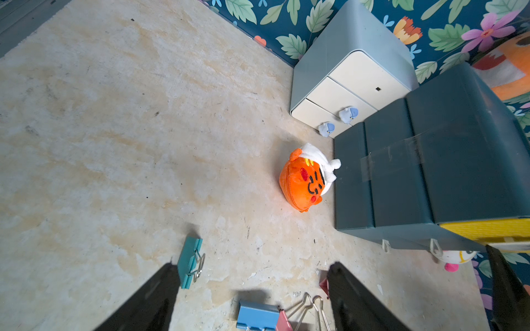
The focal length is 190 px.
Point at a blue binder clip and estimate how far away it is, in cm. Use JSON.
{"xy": [190, 259], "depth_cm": 22.0}
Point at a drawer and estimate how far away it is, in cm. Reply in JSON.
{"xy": [357, 72], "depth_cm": 29.4}
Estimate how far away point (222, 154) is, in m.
0.30
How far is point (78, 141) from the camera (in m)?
0.22
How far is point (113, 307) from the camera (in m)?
0.19
